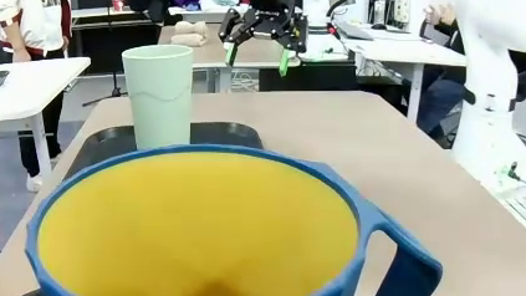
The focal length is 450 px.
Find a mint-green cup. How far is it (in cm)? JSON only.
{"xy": [158, 71], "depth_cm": 51.0}
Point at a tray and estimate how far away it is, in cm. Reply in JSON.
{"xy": [108, 143], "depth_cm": 69.1}
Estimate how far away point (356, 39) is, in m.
2.120
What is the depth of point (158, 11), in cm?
374.2
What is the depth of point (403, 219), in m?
0.469
